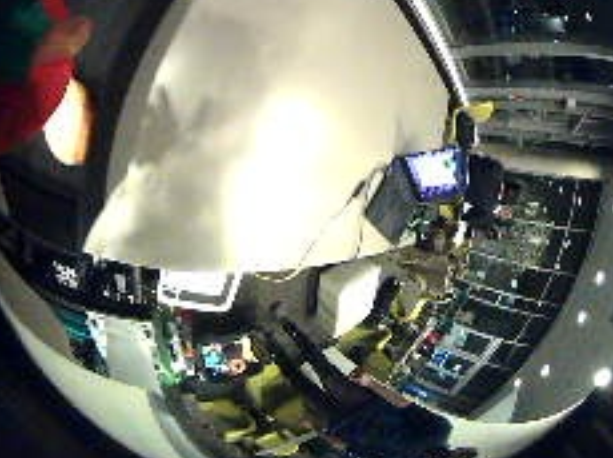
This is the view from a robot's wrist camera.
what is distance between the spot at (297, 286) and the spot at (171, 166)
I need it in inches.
59.1
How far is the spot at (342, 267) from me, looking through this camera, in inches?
68.3
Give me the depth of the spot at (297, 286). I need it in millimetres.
1679
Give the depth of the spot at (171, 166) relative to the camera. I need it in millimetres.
286
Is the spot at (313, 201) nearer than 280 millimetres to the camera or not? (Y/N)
N
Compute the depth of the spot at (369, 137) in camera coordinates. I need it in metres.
0.530
